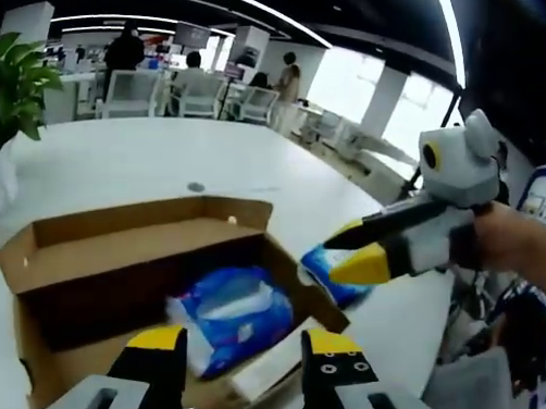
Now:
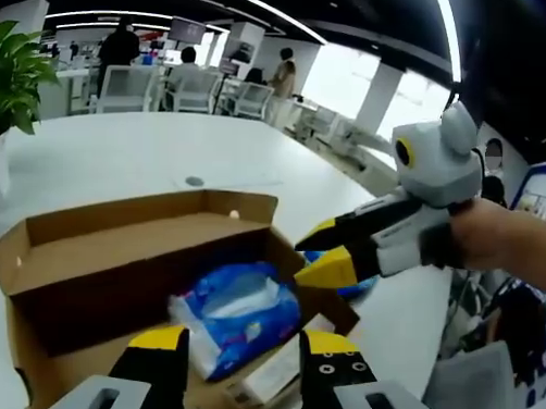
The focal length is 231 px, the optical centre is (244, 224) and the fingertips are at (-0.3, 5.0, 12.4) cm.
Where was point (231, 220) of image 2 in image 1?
[228, 225]
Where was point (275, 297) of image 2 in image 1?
[268, 301]
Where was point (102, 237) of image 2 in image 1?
[106, 240]
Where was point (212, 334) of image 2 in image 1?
[206, 335]
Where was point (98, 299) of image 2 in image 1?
[100, 298]
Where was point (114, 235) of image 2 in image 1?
[117, 239]
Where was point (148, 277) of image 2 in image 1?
[147, 279]
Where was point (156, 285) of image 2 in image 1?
[154, 286]
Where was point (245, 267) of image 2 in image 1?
[239, 271]
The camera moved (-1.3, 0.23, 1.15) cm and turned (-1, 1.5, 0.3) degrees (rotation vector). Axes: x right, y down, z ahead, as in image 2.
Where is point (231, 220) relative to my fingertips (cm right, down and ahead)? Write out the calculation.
Same point in image 1: (228, 225)
Lens distortion: small
Without the rotation = (228, 225) rotated by (1, -1.5, -0.3) degrees = (222, 221)
Disparity in x = 222 − 231 = -9 px, too small to triangulate
Depth ≈ 31.6 cm
Right of the camera = (x − centre x) × depth / focal length = (231 − 244) × 31.6 / 231 = -1.8 cm
Down from the camera = (y − centre y) × depth / focal length = (220 − 224) × 31.6 / 231 = -0.5 cm
Offset = (right, down, depth) − fingertips = (-1.8, -0.5, 31.6) − (-0.3, 5.0, 12.4) = (-1.5, -5.5, 19.2) cm
Between the fingers? no
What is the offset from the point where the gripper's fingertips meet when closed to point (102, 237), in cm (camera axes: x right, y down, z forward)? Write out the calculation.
Same point in image 1: (106, 240)
Lens distortion: too large to triangulate
Depth ≈ 24.9 cm
Right of the camera ≈ -17.7 cm
Down from the camera ≈ 1.7 cm
Offset = (right, down, depth) − fingertips = (-17.7, 1.7, 24.9) − (-0.3, 5.0, 12.4) = (-17.4, -3.3, 12.5) cm
Between the fingers? no
